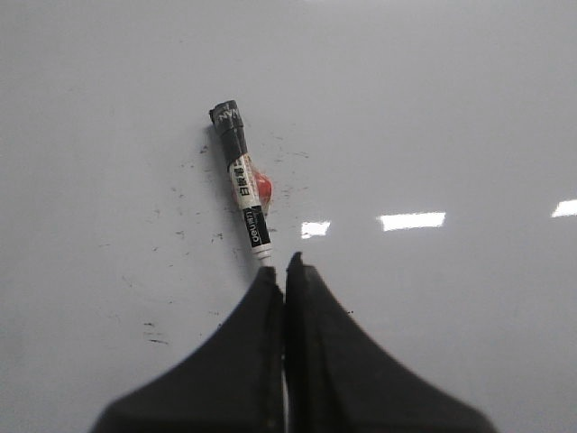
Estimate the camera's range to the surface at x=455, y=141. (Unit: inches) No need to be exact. About 14 inches
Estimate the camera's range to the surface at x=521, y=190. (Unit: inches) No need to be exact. About 14 inches
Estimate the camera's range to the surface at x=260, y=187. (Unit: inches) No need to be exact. About 13 inches
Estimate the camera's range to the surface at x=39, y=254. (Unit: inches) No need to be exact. About 13 inches
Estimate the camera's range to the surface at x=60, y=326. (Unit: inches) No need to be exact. About 12 inches
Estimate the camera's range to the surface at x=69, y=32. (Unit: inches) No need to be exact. About 14 inches
